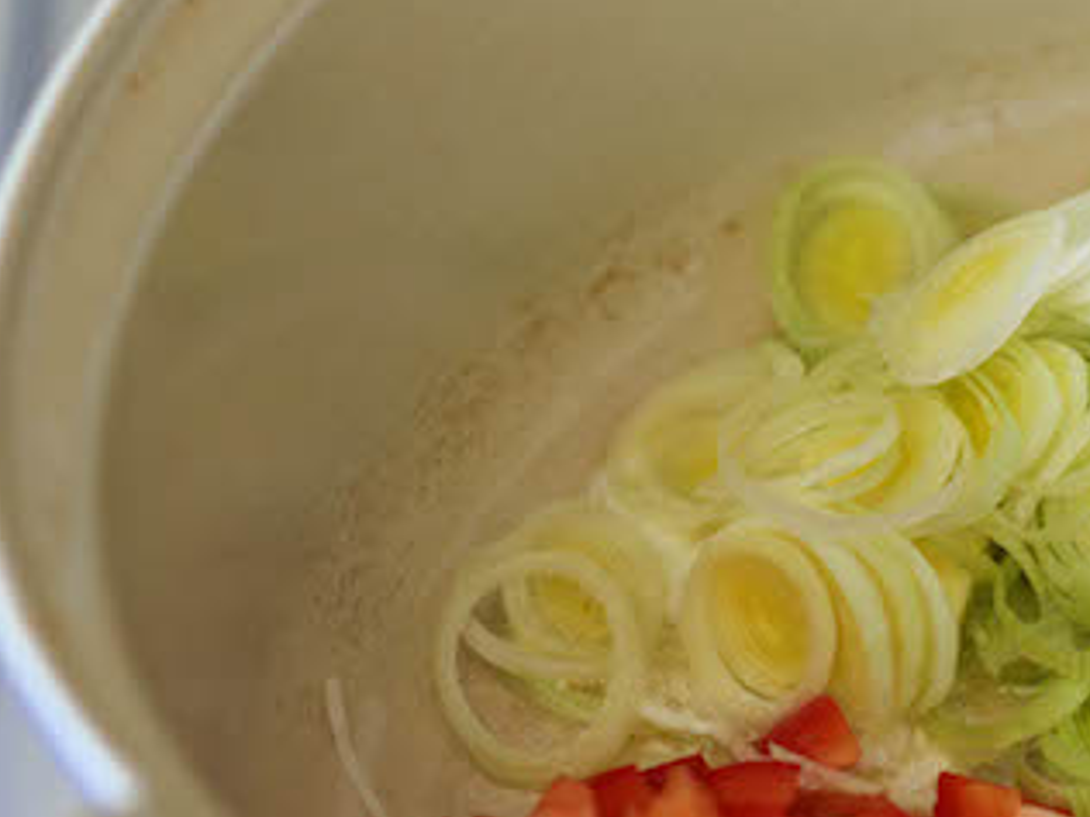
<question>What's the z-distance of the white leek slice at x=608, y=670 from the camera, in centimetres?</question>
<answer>44 centimeters.</answer>
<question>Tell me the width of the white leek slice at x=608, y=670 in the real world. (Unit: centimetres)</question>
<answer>3 centimeters.</answer>
